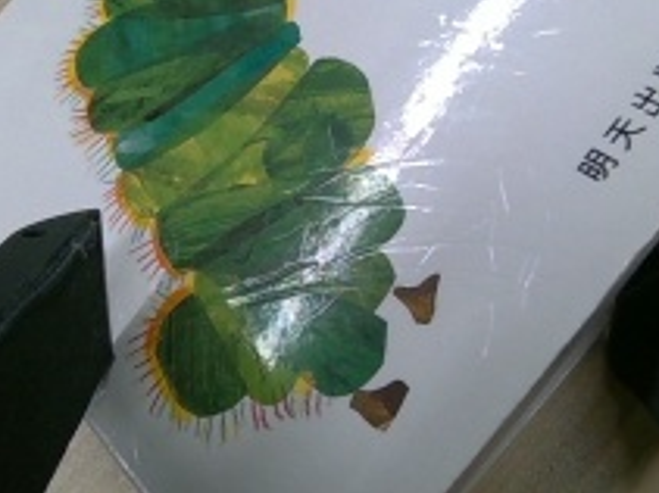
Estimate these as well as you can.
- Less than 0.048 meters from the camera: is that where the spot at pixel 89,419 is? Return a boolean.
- false
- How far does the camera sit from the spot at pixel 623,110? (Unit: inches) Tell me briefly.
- The spot at pixel 623,110 sits 3.2 inches from the camera.
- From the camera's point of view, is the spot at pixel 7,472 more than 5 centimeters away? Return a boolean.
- true
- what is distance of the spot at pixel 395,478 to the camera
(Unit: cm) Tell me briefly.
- The spot at pixel 395,478 is at a depth of 8.0 centimeters.
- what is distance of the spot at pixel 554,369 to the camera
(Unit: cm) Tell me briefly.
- The spot at pixel 554,369 is at a depth of 8.0 centimeters.
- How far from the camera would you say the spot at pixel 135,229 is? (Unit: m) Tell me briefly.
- The camera sees the spot at pixel 135,229 at a depth of 0.098 meters.
